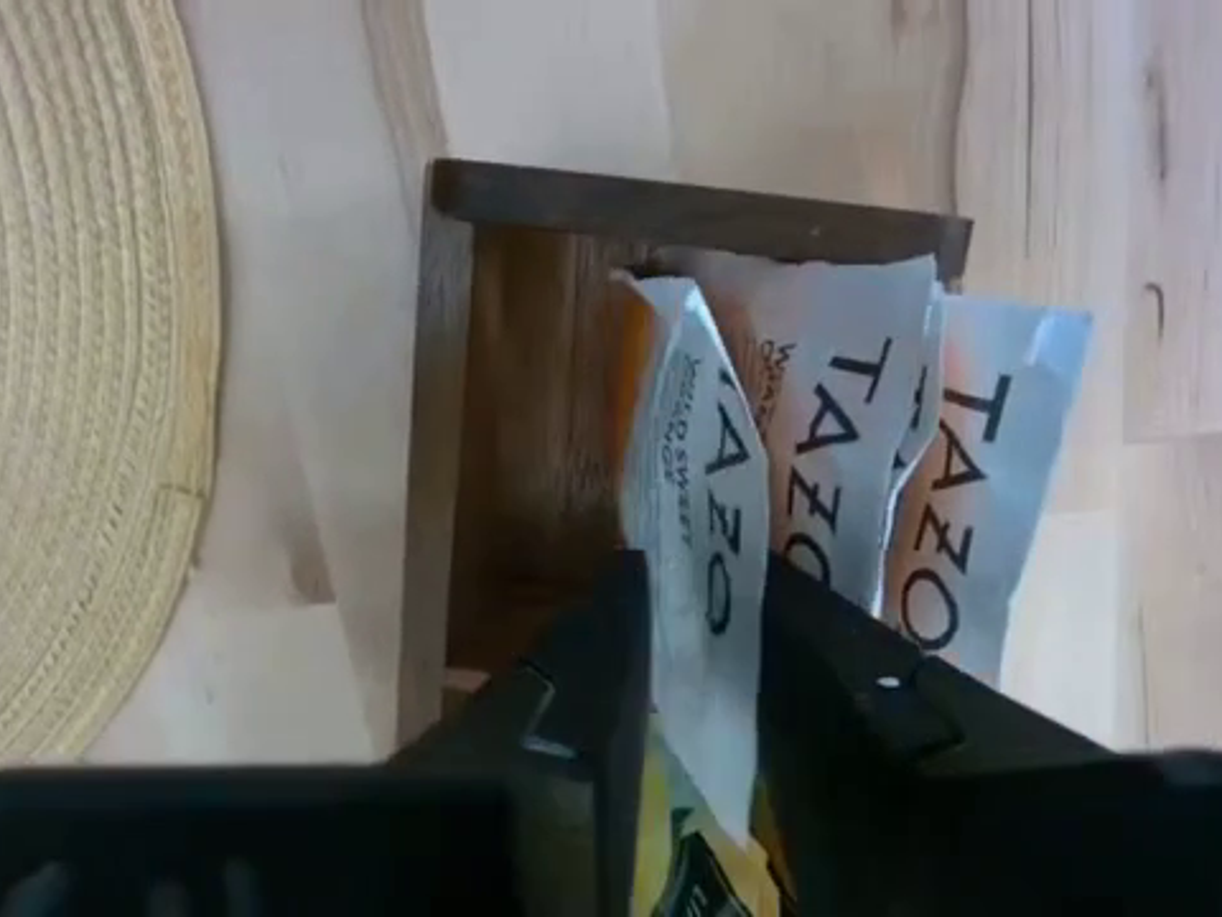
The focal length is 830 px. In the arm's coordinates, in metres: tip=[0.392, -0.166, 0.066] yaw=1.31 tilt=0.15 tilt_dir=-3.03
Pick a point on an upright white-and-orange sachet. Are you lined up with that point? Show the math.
Upright white-and-orange sachet: pixel (696, 574)
Where the gripper would land: (708, 593)
Error right in the image ~ -0.002 m
Error up in the image ~ 0.004 m
Image right, in the arm's axes = (cos(yaw), sin(yaw)) = (cos(1.31), sin(1.31)) = (0.258, 0.966)
Image up, in the arm's axes = (-sin(yaw), cos(yaw)) = (-0.966, 0.258)
Move = error right * image right + error up * image up = -0.002 * (0.258, 0.966) + 0.004 * (-0.966, 0.258) = (-0.004, -0.001) m
Goal = tip + move = (0.392, -0.166) + (-0.004, -0.001) = (0.388, -0.167) m
Length of the move = sqrt((-0.004)**2 + (-0.001)**2) = 0.004 m
Lined up (within 0.02 m)? 0.004 < 0.02, so yes
